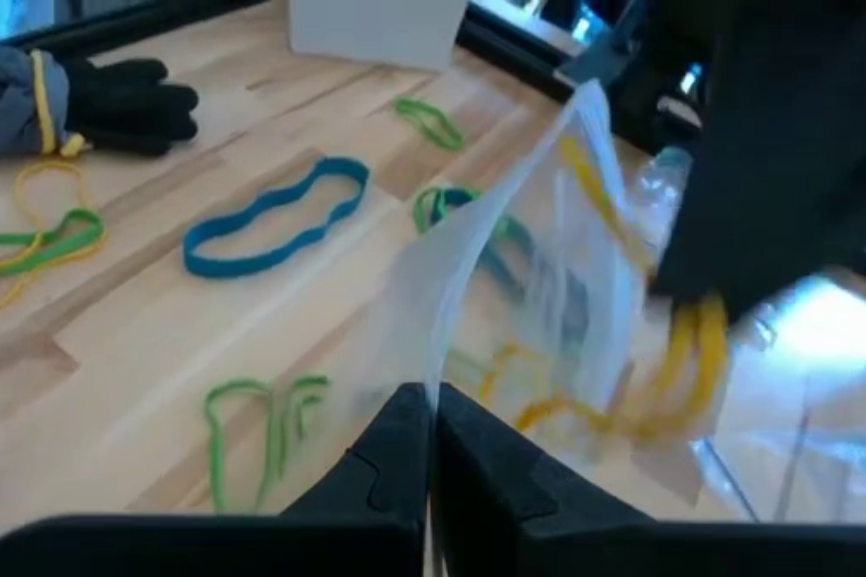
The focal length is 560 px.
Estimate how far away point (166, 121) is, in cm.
39.0
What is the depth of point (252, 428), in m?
0.29
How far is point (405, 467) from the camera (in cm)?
7.0
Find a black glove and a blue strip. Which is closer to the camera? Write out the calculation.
Black glove: at (126, 109), depth ~ 37.2 cm
Blue strip: at (333, 166), depth ~ 42.3 cm
Compare the depths: 37.2 < 42.3
Closer: black glove
